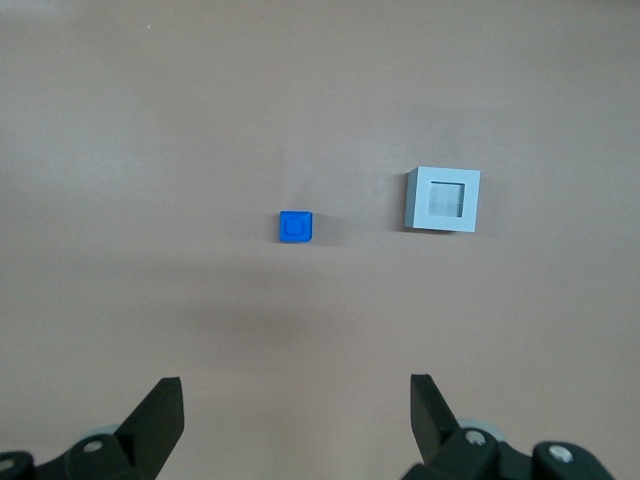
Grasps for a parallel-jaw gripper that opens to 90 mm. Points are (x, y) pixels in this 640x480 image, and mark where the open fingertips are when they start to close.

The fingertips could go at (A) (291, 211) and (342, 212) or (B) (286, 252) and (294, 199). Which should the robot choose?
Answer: B

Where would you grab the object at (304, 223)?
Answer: [[276, 226], [318, 226]]

